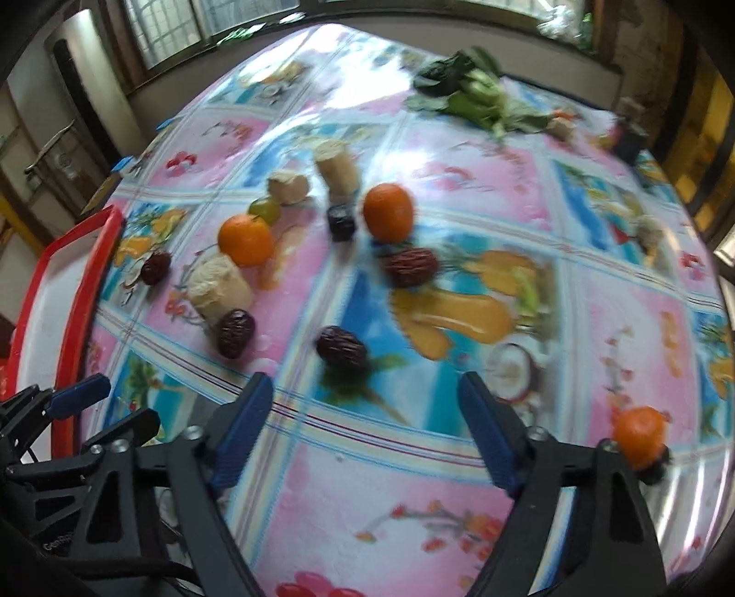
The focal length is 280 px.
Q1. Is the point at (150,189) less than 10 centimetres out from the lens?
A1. no

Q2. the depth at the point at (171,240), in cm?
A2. The point at (171,240) is at a depth of 20.5 centimetres.

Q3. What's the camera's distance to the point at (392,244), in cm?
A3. The point at (392,244) is at a depth of 17.3 centimetres.

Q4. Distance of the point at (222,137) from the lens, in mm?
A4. The distance between the lens and the point at (222,137) is 266 millimetres.

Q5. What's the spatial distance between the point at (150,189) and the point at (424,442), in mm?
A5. A straight line from the point at (150,189) to the point at (424,442) would be 371 millimetres long.

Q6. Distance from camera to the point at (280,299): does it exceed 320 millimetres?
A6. no

